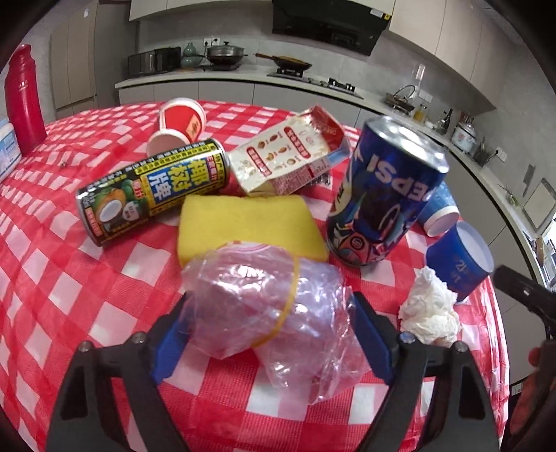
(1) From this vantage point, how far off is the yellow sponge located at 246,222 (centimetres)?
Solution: Around 15 centimetres
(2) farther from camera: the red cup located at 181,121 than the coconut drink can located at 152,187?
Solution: Yep
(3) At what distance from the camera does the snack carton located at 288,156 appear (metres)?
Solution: Around 0.18 metres
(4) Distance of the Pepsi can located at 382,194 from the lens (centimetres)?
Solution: Around 12 centimetres
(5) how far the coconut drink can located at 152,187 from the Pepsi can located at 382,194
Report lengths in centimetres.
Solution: Around 16 centimetres
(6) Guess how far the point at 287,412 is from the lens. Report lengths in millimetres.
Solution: Around 93 millimetres
